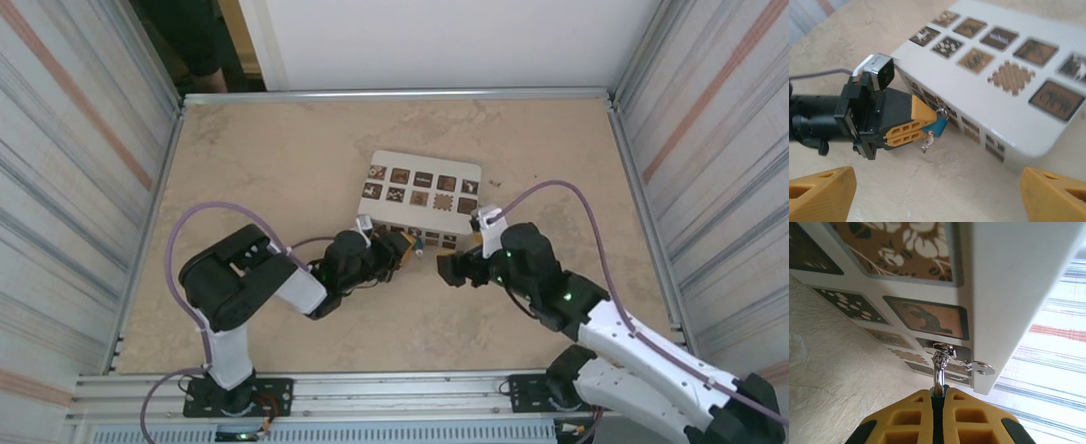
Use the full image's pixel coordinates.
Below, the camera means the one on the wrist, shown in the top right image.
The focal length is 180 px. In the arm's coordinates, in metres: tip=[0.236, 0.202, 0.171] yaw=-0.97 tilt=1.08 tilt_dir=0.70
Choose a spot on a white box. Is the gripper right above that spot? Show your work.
White box: at (1003, 121)
Spot straight below the gripper: (964, 210)
Offset right in the picture ~ 0.052 m
Offset up in the picture ~ 0.069 m
Picture right, in the arm's axes = (cos(yaw), sin(yaw)) = (cos(-0.97), sin(-0.97)) = (0.565, -0.825)
Picture up, in the arm's axes = (-sin(yaw), cos(yaw)) = (0.825, 0.565)
Move = offset right * picture right + offset up * picture up = 0.052 * (0.565, -0.825) + 0.069 * (0.825, 0.565) = (0.086, -0.004) m
Goal = tip + move = (0.236, 0.202) + (0.086, -0.004) = (0.322, 0.198) m
Distance to move = sqrt(0.086**2 + (-0.004)**2) = 0.086 m
Lined up (within 0.02 m)? 0.086 >= 0.02, so no
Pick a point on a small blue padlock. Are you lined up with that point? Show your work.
Small blue padlock: at (940, 124)
Spot straight below the gripper: (964, 210)
Offset right in the picture ~ -0.017 m
Offset up in the picture ~ 0.087 m
Picture right, in the arm's axes = (cos(yaw), sin(yaw)) = (cos(-0.97), sin(-0.97)) = (0.565, -0.825)
Picture up, in the arm's axes = (-sin(yaw), cos(yaw)) = (0.825, 0.565)
Move = offset right * picture right + offset up * picture up = -0.017 * (0.565, -0.825) + 0.087 * (0.825, 0.565) = (0.062, 0.063) m
Goal = tip + move = (0.236, 0.202) + (0.062, 0.063) = (0.298, 0.265) m
Distance to move = sqrt(0.062**2 + 0.063**2) = 0.088 m
Lined up (within 0.02 m)? 0.088 >= 0.02, so no
